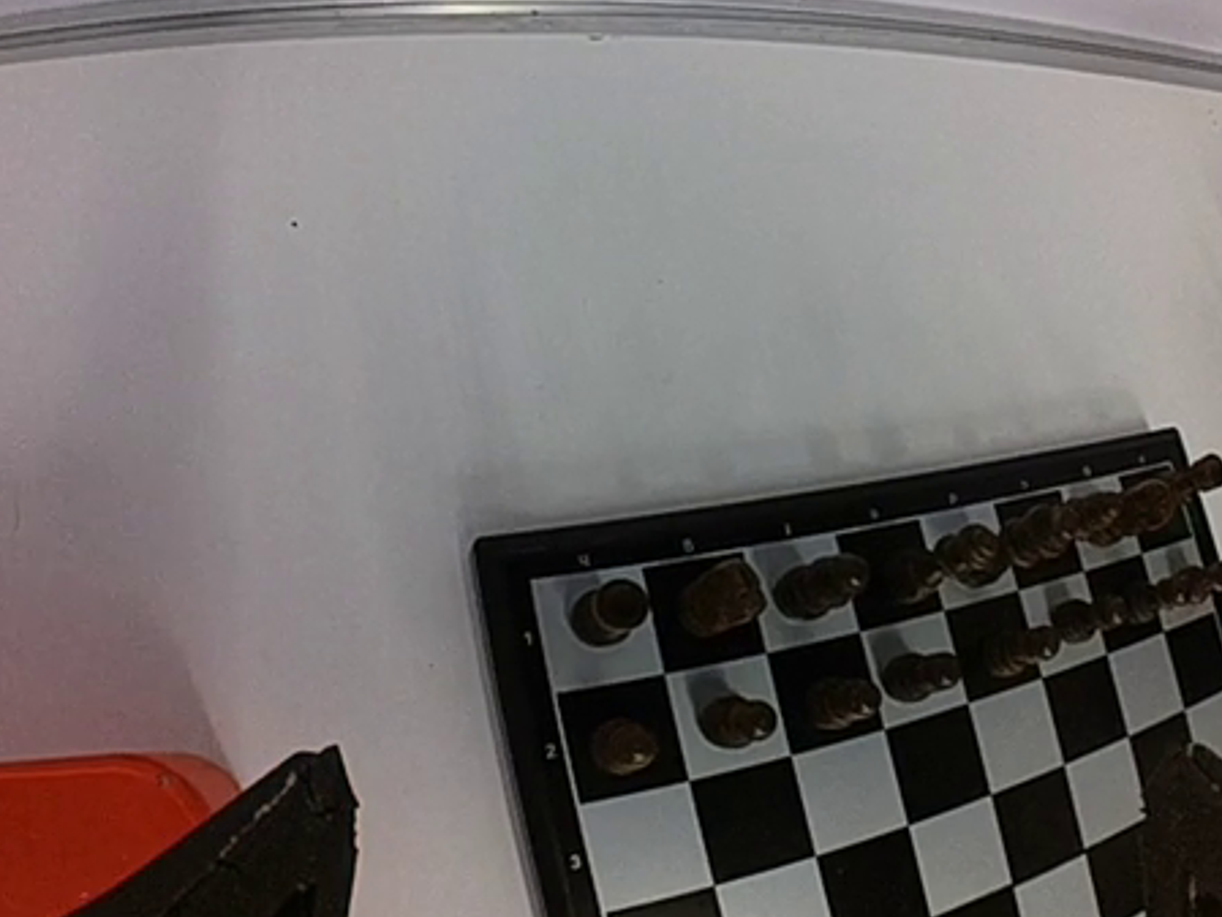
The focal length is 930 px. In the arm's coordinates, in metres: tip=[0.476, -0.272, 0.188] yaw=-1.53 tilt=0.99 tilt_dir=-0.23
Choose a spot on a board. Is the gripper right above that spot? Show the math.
Board: pixel (929, 855)
Going straight down, the gripper lands at: (525, 804)
Offset right in the picture ≈ 0.121 m
Offset up in the picture ≈ -0.016 m
Picture right, in the arm's axes = (cos(yaw), sin(yaw)) = (cos(-1.53), sin(-1.53)) = (0.041, -0.999)
Picture up, in the arm's axes = (-sin(yaw), cos(yaw)) = (0.999, 0.041)
Move = offset right · picture right + offset up · picture up = 0.121 · (0.041, -0.999) + (-0.016) · (0.999, 0.041) = (-0.011, -0.122) m
New position = tip + move = (0.476, -0.272) + (-0.011, -0.122) = (0.465, -0.394) m
Length of the move = √((-0.011)² + (-0.122)²) = 0.122 m
Lined up (within 0.02 m)? 0.122 ≥ 0.02, so no
